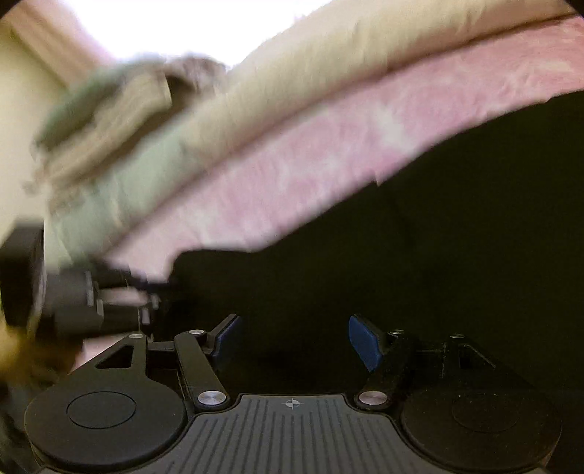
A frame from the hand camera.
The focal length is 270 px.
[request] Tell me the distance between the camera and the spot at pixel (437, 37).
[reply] roughly 318 mm
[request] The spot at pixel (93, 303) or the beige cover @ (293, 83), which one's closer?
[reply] the spot at pixel (93, 303)
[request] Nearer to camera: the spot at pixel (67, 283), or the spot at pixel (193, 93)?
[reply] the spot at pixel (67, 283)
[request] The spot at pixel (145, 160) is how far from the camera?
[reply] roughly 533 mm
